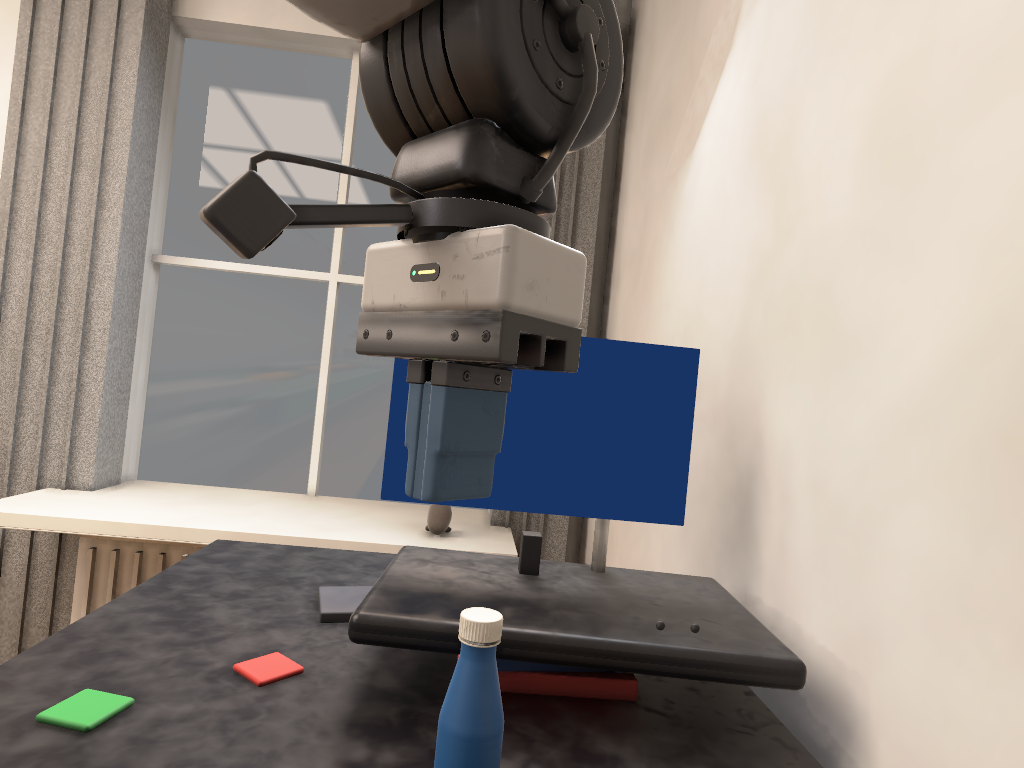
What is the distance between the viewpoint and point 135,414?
2.332 metres

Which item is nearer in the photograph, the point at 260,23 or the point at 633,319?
the point at 633,319

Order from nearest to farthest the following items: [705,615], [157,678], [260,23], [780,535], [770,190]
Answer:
[157,678]
[705,615]
[780,535]
[770,190]
[260,23]

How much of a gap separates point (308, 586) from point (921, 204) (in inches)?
40.25

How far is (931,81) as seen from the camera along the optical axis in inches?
26.29

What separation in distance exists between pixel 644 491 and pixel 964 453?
41.0 centimetres

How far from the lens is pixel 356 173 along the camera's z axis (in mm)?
251

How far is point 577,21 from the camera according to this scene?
24.5cm

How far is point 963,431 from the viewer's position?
578 mm

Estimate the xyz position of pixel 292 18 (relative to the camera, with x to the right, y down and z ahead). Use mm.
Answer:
(-809, -1346, 2299)

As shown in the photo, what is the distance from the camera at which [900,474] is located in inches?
25.81

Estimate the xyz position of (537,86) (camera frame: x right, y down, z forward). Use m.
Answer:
(0.010, -0.118, 0.247)

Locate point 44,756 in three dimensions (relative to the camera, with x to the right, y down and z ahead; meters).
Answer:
(-0.410, 0.327, 0.547)

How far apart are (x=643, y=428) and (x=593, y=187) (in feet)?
4.890

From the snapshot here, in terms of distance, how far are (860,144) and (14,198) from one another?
2470 mm

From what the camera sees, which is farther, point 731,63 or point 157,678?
point 731,63

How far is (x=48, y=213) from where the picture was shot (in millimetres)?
2074

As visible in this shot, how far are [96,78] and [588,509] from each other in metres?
2.261

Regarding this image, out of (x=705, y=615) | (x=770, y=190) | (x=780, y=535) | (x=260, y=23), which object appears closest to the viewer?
(x=705, y=615)

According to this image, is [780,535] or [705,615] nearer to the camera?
[705,615]

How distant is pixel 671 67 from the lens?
1720 mm

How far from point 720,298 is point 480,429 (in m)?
1.025

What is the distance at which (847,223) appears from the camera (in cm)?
79.8
